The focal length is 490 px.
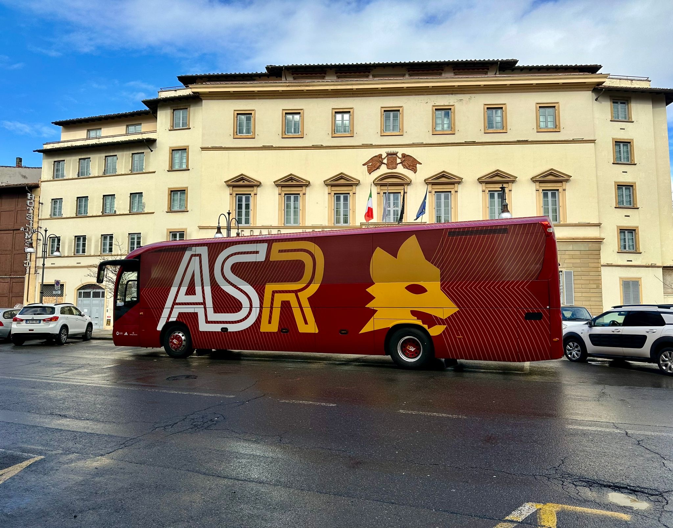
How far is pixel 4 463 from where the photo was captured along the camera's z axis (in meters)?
5.15

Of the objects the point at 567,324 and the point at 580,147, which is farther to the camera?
the point at 580,147

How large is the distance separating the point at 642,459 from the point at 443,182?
25788mm

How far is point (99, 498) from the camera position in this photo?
424 centimetres

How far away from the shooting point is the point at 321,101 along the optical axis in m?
31.4

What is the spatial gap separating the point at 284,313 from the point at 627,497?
1027 cm

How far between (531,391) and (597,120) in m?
26.6

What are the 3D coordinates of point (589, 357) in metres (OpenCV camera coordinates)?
(8.32, 3.09, 16.05)

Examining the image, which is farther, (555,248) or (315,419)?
(555,248)

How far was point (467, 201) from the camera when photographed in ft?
97.0

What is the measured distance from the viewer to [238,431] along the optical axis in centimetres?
635

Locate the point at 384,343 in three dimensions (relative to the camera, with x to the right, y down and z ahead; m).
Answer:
(1.22, 2.03, 12.41)

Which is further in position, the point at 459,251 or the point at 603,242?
the point at 603,242

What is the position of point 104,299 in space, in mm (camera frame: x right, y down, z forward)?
(-16703, 2538, 35031)

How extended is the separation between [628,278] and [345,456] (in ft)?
96.2

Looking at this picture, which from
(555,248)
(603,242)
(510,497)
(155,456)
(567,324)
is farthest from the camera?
(603,242)

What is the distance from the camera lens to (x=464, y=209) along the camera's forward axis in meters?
29.5

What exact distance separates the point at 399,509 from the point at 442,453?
1570 millimetres

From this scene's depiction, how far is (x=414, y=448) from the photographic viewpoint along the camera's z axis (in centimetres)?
564

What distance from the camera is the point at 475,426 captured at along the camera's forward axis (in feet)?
21.7

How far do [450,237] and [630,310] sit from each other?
5.60 m

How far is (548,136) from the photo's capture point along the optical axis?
29594mm

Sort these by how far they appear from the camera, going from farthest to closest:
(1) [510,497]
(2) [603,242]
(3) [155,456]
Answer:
(2) [603,242], (3) [155,456], (1) [510,497]
